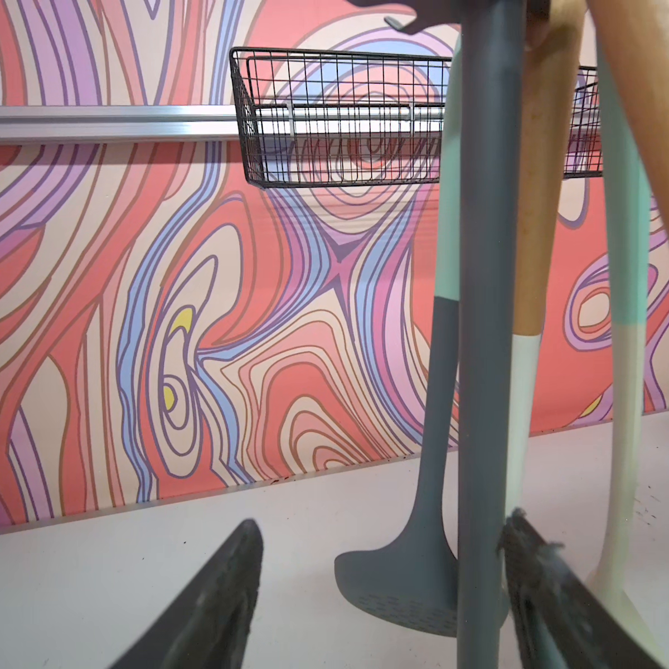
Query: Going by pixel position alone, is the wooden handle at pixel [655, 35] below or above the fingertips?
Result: above
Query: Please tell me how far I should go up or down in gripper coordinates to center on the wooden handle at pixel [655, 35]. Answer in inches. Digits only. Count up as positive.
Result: 4.1
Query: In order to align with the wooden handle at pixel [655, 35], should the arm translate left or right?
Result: right
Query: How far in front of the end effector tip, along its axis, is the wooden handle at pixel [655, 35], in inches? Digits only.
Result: 1.4
